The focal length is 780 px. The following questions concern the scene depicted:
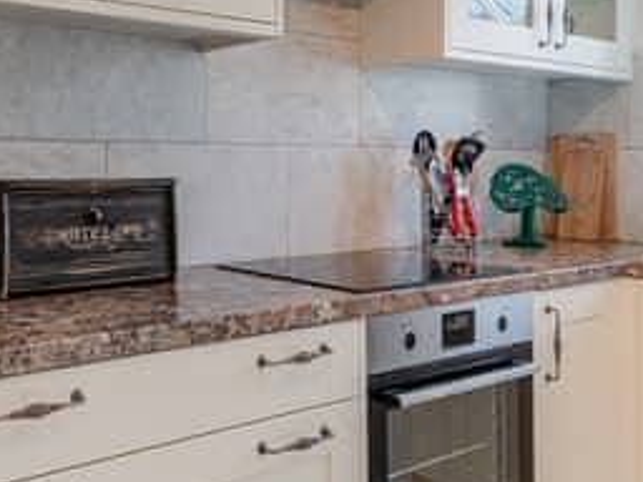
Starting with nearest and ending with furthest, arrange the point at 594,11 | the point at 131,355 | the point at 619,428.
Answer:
1. the point at 131,355
2. the point at 619,428
3. the point at 594,11

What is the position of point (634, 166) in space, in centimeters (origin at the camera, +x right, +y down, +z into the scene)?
(99, -25, 276)

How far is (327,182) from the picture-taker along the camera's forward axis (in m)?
2.19

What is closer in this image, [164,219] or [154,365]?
[154,365]

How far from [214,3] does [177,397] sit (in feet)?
2.59

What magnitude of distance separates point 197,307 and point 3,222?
1.31 feet

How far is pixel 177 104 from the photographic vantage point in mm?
1848

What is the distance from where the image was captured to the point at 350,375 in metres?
1.50

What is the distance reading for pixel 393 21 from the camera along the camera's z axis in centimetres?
216

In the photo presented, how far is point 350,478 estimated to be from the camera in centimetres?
151

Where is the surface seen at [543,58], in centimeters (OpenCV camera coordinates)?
(62, -53, 236)

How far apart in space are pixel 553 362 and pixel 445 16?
2.89ft

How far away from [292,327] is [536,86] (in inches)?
70.2

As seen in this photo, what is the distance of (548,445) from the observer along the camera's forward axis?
1.94 m

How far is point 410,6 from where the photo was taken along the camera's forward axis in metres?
2.11

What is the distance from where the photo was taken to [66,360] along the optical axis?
43.0 inches

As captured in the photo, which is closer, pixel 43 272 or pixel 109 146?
pixel 43 272

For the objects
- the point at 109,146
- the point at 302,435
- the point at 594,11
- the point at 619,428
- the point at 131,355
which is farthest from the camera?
the point at 594,11

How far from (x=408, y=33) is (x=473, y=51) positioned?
0.17m

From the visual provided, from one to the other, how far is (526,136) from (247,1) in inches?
58.2

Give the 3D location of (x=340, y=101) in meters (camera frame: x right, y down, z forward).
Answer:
(0.04, -0.39, 2.21)

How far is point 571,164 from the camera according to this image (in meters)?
2.84
